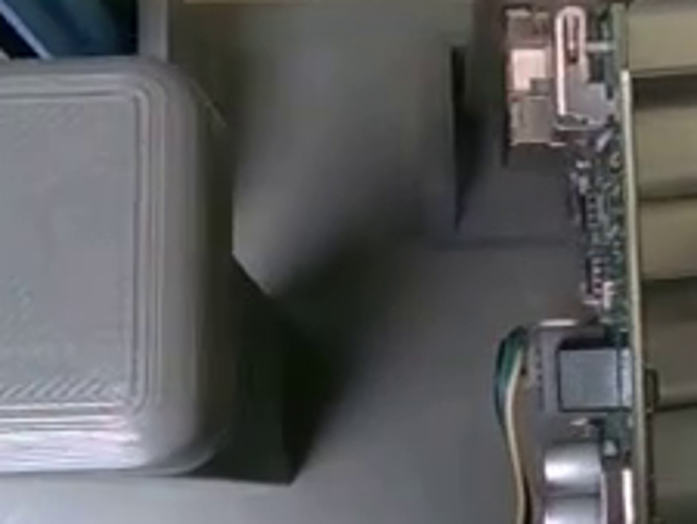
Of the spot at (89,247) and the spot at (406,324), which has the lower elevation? spot at (406,324)
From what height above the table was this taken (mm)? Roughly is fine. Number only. 222
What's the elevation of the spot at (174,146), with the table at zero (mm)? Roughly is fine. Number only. 140
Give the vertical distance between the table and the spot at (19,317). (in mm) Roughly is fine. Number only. 142
